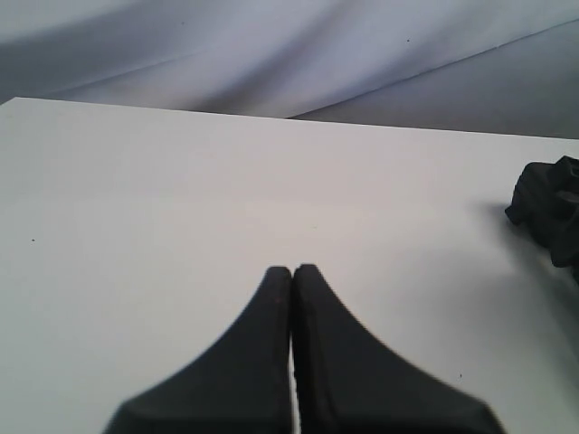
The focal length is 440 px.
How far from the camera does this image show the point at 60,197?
479 mm

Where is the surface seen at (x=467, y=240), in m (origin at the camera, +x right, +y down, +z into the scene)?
(0.180, 0.043, 0.451)

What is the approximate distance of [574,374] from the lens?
0.322 m

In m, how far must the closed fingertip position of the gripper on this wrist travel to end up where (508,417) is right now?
0.249

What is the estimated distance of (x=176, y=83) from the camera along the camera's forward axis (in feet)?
2.980

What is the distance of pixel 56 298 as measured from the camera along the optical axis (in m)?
0.359

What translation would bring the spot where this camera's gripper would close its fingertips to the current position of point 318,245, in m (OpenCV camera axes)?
(0.028, 0.015, 0.312)

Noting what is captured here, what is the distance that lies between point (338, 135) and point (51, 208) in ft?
1.255

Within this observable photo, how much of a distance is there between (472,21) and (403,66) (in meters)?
0.143

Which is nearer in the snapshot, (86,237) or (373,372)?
(373,372)

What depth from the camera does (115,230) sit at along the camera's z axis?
0.436 meters

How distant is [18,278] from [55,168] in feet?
0.623

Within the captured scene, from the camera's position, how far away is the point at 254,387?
61 mm

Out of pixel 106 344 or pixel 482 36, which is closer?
pixel 106 344

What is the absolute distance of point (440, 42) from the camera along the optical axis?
0.862 m

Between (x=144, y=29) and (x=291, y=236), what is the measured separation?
2.007 feet

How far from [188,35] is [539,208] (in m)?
0.685

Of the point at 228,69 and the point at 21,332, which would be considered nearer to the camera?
the point at 21,332

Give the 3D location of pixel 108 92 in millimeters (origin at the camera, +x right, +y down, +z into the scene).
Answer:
(-371, -216, 927)

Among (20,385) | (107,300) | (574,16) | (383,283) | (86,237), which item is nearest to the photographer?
(20,385)

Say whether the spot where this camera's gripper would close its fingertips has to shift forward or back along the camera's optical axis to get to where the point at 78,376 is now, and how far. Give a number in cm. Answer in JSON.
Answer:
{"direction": "forward", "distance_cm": 18.2}

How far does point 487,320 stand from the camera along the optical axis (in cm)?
36.1

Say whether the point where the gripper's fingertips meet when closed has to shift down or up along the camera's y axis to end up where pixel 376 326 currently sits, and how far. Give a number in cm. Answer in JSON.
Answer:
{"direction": "down", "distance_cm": 7.0}

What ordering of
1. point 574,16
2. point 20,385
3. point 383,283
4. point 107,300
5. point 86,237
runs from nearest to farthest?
point 20,385, point 107,300, point 383,283, point 86,237, point 574,16

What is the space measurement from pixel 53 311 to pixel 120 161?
24.4 centimetres

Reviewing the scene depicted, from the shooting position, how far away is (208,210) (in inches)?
18.64

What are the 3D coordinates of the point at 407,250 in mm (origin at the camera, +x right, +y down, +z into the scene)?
(116, 51, 433)
